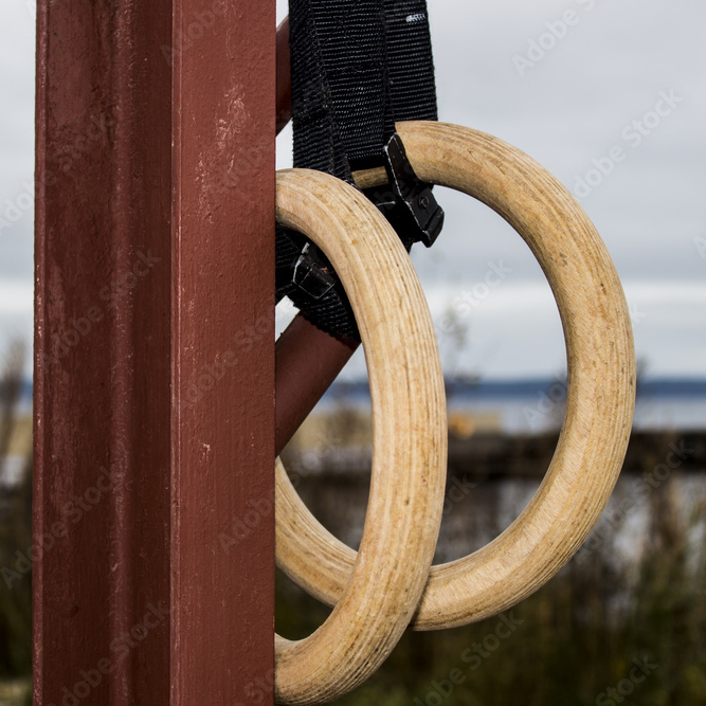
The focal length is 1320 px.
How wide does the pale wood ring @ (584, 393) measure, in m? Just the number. 0.198
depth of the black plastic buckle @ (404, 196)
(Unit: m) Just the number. 0.623
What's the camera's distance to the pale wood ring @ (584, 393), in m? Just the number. 0.575
